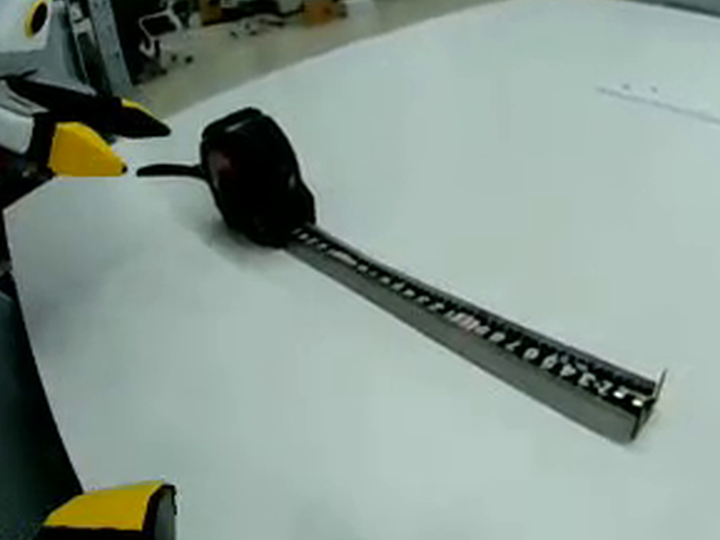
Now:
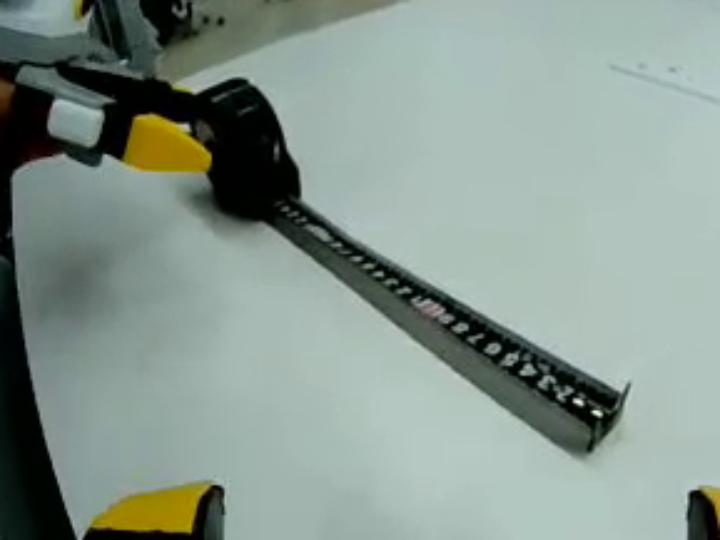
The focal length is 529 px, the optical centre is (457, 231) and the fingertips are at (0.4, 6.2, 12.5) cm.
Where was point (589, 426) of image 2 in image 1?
[632, 415]
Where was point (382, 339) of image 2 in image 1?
[416, 352]
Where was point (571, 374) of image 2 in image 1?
[608, 370]
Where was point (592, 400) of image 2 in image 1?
[631, 392]
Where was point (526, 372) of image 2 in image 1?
[566, 372]
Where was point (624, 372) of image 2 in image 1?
[655, 363]
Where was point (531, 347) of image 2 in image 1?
[568, 349]
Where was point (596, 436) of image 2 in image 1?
[639, 423]
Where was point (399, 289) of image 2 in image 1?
[431, 306]
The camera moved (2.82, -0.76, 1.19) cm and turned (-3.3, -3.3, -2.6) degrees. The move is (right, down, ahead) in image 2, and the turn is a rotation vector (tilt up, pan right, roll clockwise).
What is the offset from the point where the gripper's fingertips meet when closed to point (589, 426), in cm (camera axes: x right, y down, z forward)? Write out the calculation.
In image 1: (632, 415)
Lens distortion: noticeable, but triangulation still works here
With the camera's turn undone = (632, 415) rotated by (3.3, 3.3, 2.6) degrees = (655, 393)
Shift in x = 655 − 589 = 66 px
Pixels from centre = 655 − 457 = 198 px
Depth = (focal length × move right − pixels from centre × move ahead) / shift = (529 × 2.82 − 198 × 1.19) / 66 = (1491.78 − 235.62) / 66 = 1256.16 / 66 = 19.0 cm
Right of the camera ≈ 5.0 cm
Down from the camera ≈ 7.5 cm
Offset = (right, down, depth) − fingertips = (5.0, 7.5, 19.0) − (0.4, 6.2, 12.5) = (4.6, 1.3, 6.5) cm
Is that point where the fingertips would close? no
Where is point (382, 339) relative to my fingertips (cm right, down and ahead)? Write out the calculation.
In image 1: (416, 352)
Lens distortion: small
With the camera's turn undone = (416, 352) rotated by (3.3, 3.3, 2.6) degrees = (442, 319)
Shift in x = 442 − 382 = 60 px
Pixels from centre = 442 − 457 = -15 px
Depth = (focal length × move right − pixels from centre × move ahead) / shift = (529 × 2.82 − (-15) × 1.19) / 60 = (1491.78 − (-17.85)) / 60 = 1509.63 / 60 = 25.2 cm
Right of the camera ≈ -3.7 cm
Down from the camera ≈ 5.3 cm
Offset = (right, down, depth) − fingertips = (-3.7, 5.3, 25.2) − (0.4, 6.2, 12.5) = (-4.1, -0.9, 12.7) cm
Is that point where the fingertips would close? no
